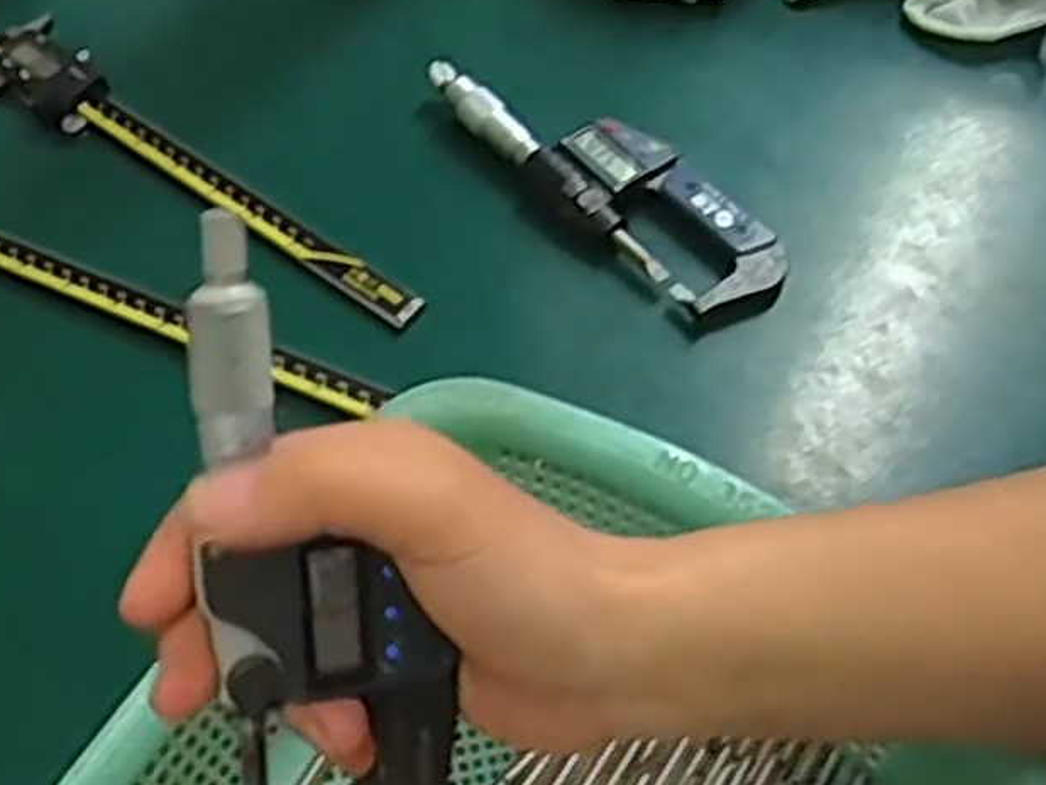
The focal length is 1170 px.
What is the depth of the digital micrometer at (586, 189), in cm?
49.8
